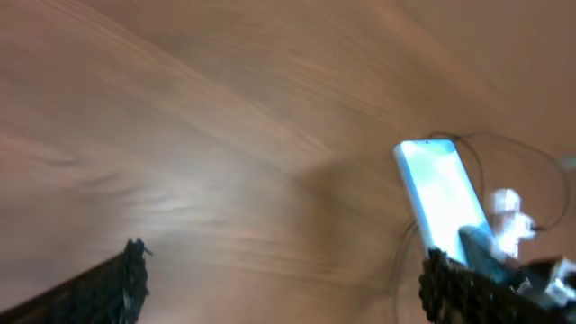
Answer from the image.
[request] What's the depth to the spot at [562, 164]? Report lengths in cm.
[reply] Roughly 89.9 cm.
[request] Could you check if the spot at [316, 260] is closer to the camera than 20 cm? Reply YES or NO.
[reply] NO.
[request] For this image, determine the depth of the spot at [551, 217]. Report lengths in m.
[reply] I'd estimate 0.812 m.
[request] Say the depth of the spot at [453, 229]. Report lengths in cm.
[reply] 29.0 cm from the camera.
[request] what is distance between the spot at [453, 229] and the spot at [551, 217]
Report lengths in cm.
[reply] About 78.0 cm apart.
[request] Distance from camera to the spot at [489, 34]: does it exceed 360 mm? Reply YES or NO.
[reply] YES.
